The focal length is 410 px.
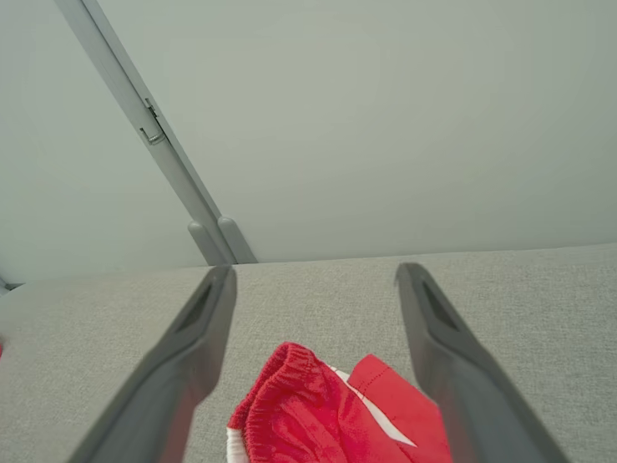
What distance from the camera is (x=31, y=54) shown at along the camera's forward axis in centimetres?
67.0

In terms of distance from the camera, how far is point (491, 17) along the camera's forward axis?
457 millimetres

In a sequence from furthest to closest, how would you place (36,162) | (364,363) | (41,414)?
(36,162) > (41,414) > (364,363)

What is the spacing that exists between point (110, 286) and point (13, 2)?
0.471 metres

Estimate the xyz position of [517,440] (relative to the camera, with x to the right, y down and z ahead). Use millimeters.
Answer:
(31, 32, 61)

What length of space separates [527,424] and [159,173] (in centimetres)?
78.6

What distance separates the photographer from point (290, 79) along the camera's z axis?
57.8cm

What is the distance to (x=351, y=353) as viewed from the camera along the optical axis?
309mm

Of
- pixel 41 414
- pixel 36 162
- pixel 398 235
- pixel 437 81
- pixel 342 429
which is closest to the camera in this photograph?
pixel 342 429

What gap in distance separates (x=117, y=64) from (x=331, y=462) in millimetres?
664

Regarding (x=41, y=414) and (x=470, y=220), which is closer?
(x=41, y=414)

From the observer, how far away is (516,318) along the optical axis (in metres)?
0.292

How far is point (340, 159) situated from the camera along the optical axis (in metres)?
0.641

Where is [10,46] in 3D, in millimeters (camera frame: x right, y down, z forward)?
(-492, -306, 668)

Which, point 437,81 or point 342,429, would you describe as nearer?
point 342,429

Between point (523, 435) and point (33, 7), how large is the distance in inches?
31.45

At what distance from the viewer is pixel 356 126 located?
596mm

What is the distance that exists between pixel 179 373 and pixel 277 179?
64.0cm

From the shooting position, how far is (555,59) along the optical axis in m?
0.465

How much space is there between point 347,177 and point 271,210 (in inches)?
6.71

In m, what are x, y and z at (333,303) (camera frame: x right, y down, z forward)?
(0.023, 0.064, 0.363)

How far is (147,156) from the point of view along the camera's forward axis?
75.1 centimetres

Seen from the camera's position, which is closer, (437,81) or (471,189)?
(437,81)
